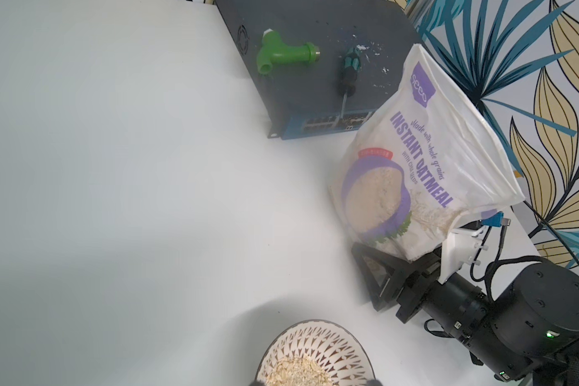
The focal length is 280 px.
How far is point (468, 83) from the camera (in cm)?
65.3
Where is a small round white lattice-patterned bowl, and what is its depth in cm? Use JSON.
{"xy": [315, 339], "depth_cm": 27.4}
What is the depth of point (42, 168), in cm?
27.1
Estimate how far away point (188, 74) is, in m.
0.389
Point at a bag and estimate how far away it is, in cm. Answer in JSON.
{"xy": [426, 169], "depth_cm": 26.3}
